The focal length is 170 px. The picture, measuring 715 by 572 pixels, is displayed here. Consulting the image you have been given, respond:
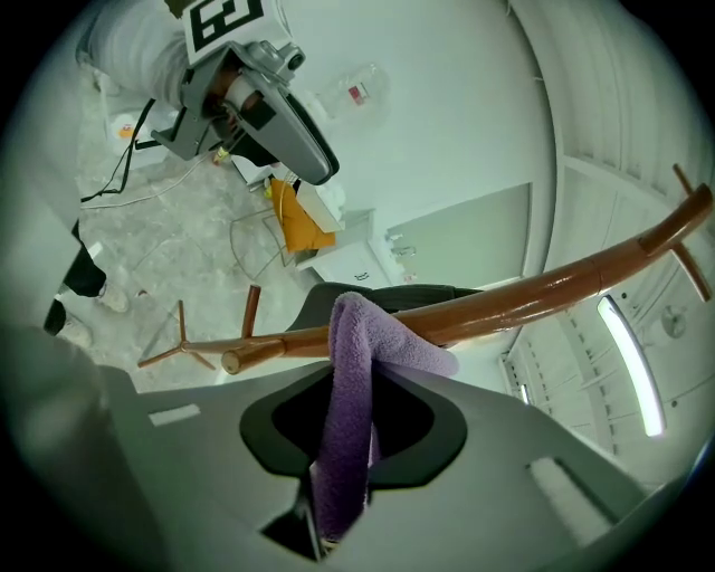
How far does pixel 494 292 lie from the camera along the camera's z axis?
4.23 inches

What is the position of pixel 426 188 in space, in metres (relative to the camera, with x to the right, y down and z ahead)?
(0.596, -0.800, 1.308)

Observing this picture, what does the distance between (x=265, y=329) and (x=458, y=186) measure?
193.1 centimetres

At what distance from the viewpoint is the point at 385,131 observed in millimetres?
1031

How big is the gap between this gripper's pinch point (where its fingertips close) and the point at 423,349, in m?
0.056

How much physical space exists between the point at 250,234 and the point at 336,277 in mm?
810

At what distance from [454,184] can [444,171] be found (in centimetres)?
15.3

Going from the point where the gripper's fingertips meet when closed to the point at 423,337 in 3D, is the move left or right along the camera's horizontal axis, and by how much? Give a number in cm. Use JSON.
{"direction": "right", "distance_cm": 6.1}

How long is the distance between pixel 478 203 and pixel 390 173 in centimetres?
94.0

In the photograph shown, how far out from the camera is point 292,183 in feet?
2.858

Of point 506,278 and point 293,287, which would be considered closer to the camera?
point 293,287

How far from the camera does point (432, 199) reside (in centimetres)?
136.4

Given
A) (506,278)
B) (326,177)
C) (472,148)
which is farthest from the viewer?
(506,278)

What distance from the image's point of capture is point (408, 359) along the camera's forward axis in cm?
10.8

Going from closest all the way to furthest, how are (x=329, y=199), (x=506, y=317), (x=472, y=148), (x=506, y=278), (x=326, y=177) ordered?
1. (x=506, y=317)
2. (x=326, y=177)
3. (x=329, y=199)
4. (x=472, y=148)
5. (x=506, y=278)

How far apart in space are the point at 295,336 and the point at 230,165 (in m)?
1.626

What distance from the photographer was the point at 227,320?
2.768 ft

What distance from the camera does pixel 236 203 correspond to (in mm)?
1053

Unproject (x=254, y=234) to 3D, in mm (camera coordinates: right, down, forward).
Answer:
(-803, -355, 1163)

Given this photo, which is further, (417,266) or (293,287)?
(417,266)

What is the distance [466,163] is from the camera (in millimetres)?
1100

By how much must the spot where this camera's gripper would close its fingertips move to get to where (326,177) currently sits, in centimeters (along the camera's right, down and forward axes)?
(-1.8, -13.7, 1.8)

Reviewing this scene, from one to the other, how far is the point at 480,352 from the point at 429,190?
3.617 meters

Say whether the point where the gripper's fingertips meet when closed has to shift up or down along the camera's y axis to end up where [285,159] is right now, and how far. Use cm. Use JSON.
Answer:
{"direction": "up", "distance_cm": 14.6}

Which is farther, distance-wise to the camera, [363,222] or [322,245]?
[363,222]

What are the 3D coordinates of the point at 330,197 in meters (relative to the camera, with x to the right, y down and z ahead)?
(-0.152, -0.453, 0.863)

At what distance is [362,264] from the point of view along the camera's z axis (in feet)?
4.552
